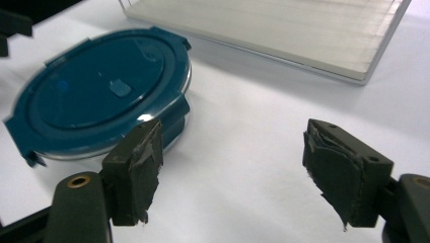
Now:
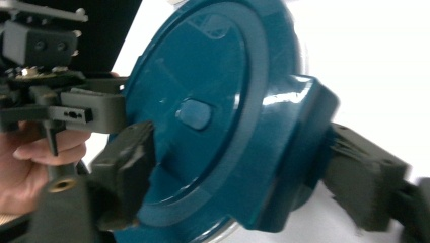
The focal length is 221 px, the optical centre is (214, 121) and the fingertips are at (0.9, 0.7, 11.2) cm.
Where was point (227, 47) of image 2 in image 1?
[154, 66]
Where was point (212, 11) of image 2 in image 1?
[154, 43]
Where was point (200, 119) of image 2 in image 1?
[122, 92]
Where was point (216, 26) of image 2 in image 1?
[151, 51]
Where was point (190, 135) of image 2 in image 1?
[111, 98]
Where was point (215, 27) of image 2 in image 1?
[150, 51]
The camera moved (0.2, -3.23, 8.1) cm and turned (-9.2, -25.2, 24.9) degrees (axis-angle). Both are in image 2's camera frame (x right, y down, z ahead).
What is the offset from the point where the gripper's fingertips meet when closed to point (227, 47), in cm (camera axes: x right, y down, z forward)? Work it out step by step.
In image 1: (154, 66)
Lens distortion: small
Without the rotation = (154, 66) rotated by (9.2, 25.2, -24.9) degrees = (224, 40)
Parallax in y = 40 − 47 = -7 px, too small to triangulate
Depth ≈ 9.7 cm
Right of the camera = (x − centre x) × depth ÷ focal length = (227 − 214) × 9.7 ÷ 221 = 0.6 cm
Down from the camera = (y − centre y) × depth ÷ focal length = (47 − 121) × 9.7 ÷ 221 = -3.2 cm
Offset = (right, down, depth) − fingertips = (0.6, -3.2, 9.7) − (0.9, 0.7, 11.2) = (-0.3, -3.9, -1.5) cm
If I closed now, would that point be between the fingertips? no
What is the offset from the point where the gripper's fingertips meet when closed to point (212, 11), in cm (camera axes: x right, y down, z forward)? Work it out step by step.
In image 1: (154, 43)
Lens distortion: small
Without the rotation = (154, 43) rotated by (9.2, 25.2, -24.9) degrees = (214, 19)
Parallax in y = 19 − 11 = 8 px, too small to triangulate
Depth ≈ 11.6 cm
Right of the camera = (x − centre x) × depth ÷ focal length = (212 − 214) × 11.6 ÷ 221 = -0.1 cm
Down from the camera = (y − centre y) × depth ÷ focal length = (11 − 121) × 11.6 ÷ 221 = -5.8 cm
Offset = (right, down, depth) − fingertips = (-0.1, -5.8, 11.6) − (0.9, 0.7, 11.2) = (-1.0, -6.5, 0.4) cm
If I closed now, would that point be between the fingertips? no
